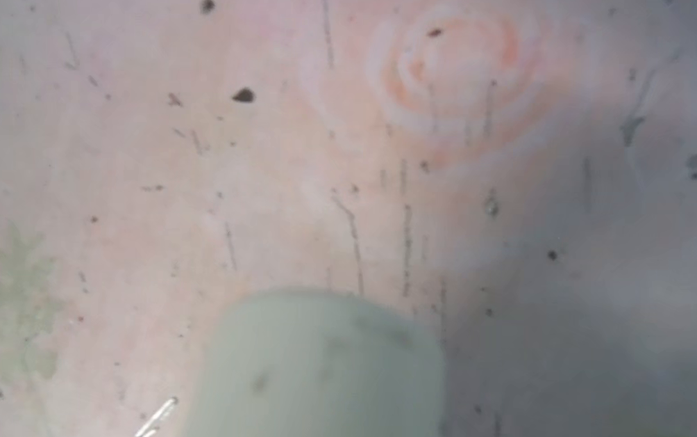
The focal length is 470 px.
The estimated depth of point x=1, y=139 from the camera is 0.119 metres.
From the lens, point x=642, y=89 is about 0.096 metres away.
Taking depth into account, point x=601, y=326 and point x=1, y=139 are 0.141 metres apart.
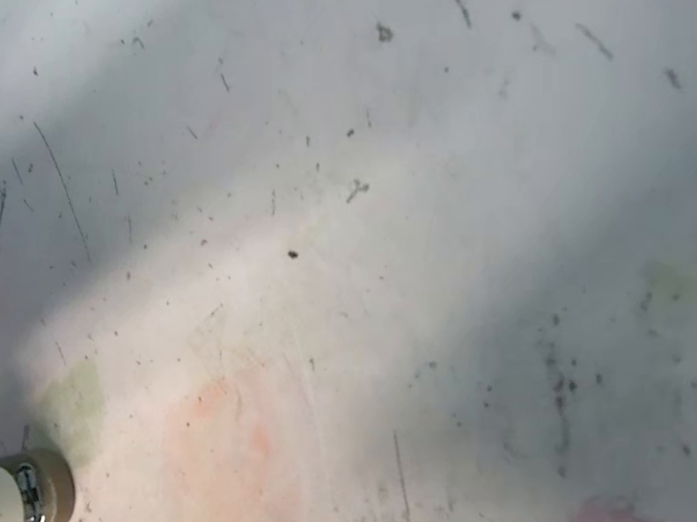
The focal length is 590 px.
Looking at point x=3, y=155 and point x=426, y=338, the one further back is point x=3, y=155.
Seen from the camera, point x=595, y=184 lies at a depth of 0.128 metres.
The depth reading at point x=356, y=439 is 0.137 metres.
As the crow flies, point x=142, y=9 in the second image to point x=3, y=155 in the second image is 0.070 metres.
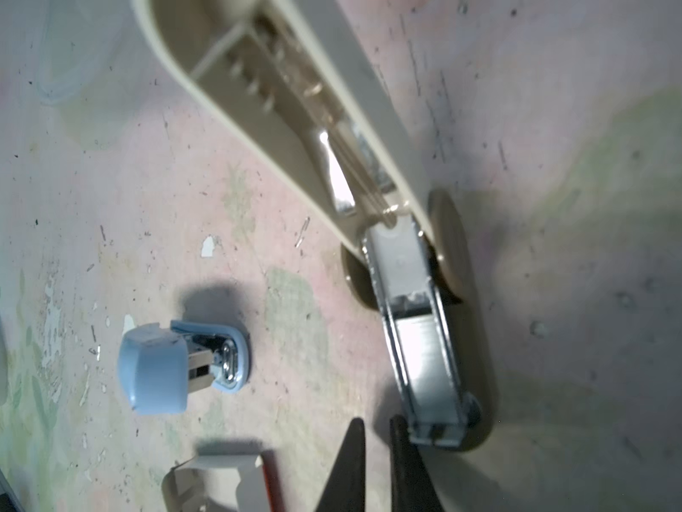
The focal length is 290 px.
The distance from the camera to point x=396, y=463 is 0.071 metres.
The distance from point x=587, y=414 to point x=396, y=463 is 0.049 metres.
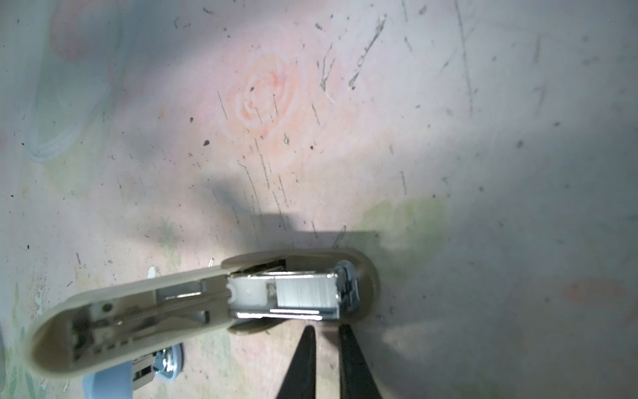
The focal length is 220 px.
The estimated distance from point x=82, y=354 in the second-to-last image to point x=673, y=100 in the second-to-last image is 0.353 metres.
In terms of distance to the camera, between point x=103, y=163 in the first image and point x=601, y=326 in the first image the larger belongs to point x=103, y=163 in the first image.
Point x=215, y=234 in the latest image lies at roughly 0.132 metres from the camera.
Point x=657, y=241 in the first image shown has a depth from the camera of 0.090 metres.
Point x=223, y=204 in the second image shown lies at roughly 0.160 metres from the camera.
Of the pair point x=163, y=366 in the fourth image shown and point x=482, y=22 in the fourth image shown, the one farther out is point x=163, y=366 in the fourth image shown.
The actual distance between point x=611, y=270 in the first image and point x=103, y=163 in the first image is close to 0.112 metres.
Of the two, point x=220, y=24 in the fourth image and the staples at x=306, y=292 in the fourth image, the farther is point x=220, y=24 in the fourth image.
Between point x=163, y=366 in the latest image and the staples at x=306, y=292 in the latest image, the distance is 0.130 metres.
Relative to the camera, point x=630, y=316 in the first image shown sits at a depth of 0.089 metres.
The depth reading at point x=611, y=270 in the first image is 0.091 metres.
